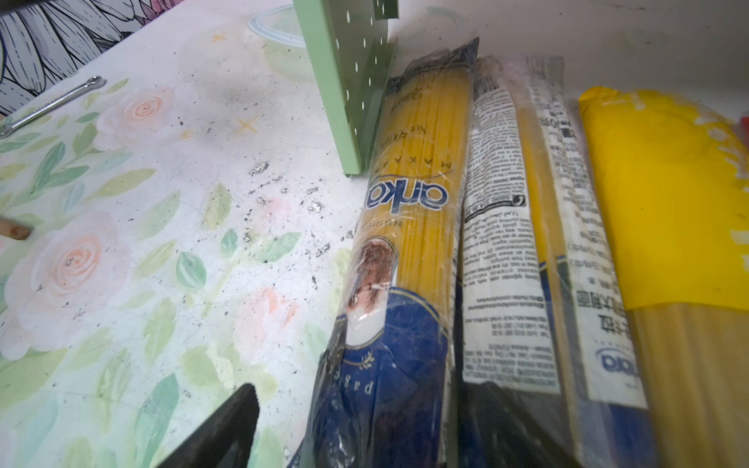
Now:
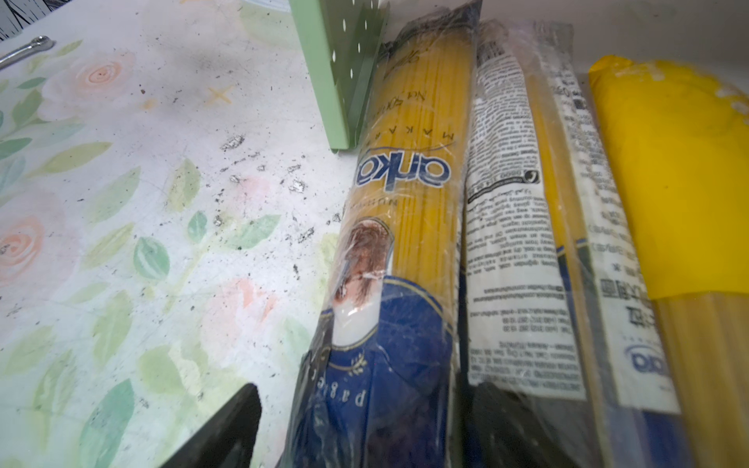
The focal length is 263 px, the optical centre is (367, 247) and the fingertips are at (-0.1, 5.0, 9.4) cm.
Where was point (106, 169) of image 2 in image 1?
[151, 192]
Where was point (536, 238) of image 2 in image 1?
[521, 254]
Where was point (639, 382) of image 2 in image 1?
[607, 380]
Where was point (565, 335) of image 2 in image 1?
[544, 339]
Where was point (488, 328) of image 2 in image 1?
[480, 332]
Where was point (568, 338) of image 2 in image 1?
[547, 341]
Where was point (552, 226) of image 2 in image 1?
[536, 244]
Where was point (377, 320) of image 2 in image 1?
[383, 324]
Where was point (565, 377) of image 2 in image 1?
[543, 374]
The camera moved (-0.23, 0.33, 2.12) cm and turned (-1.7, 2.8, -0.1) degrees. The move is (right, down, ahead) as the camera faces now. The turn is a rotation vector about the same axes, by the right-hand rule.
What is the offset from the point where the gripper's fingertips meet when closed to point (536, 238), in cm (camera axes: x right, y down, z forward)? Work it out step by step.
Same point in image 1: (521, 254)
Lens distortion: small
Without the rotation = (521, 254) rotated by (1.7, -2.8, 0.1) degrees = (504, 246)
Shift in x = 504 - 536 = -32 px
Pixels from centre = 504 - 367 = 137 px
Depth = (focal length * move right - pixels from centre * move ahead) / shift = (263 * (-0.23) - 137 * 2.12) / (-32) = (-60.49 - 290.44) / (-32) = -350.93 / (-32) = 11.0 cm
Right of the camera = (x - centre x) * depth / focal length = (536 - 367) * 11.0 / 263 = 7.1 cm
Down from the camera = (y - centre y) * depth / focal length = (238 - 247) * 11.0 / 263 = -0.4 cm
Offset = (right, down, depth) - fingertips = (7.1, -0.4, 11.0) - (-0.1, 5.0, 9.4) = (7.2, -5.4, 1.6) cm
Between the fingers? no
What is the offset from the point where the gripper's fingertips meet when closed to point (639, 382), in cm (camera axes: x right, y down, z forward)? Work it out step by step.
Same point in image 1: (607, 380)
Lens distortion: small
Without the rotation = (607, 380) rotated by (1.7, -2.8, 0.1) degrees = (581, 366)
Shift in x = 581 - 639 = -58 px
Pixels from centre = 581 - 367 = 214 px
Depth = (focal length * move right - pixels from centre * move ahead) / shift = (263 * (-0.23) - 214 * 2.12) / (-58) = (-60.49 - 453.68) / (-58) = -514.17 / (-58) = 8.9 cm
Right of the camera: about 9.2 cm
Down from the camera: about 4.2 cm
Offset = (right, down, depth) - fingertips = (9.2, 4.2, 8.9) - (-0.1, 5.0, 9.4) = (9.3, -0.8, -0.5) cm
Between the fingers? no
